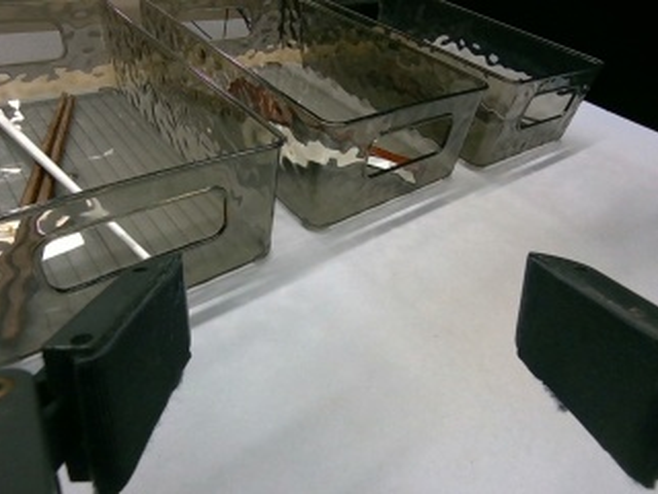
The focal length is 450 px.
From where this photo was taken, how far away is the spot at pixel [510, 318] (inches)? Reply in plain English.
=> From the viewpoint of this photo, the spot at pixel [510, 318] is 10.2 inches away.
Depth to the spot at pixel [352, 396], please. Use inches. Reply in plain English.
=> The distance from the camera to the spot at pixel [352, 396] is 8.1 inches.
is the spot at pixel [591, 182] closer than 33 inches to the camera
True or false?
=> True
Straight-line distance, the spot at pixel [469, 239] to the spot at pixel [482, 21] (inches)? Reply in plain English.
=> The estimated distance from the spot at pixel [482, 21] to the spot at pixel [469, 239] is 12.0 inches.
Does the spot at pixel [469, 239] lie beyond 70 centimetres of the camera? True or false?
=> False
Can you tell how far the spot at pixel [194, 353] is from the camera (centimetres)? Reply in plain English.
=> The camera sees the spot at pixel [194, 353] at a depth of 21.0 centimetres.
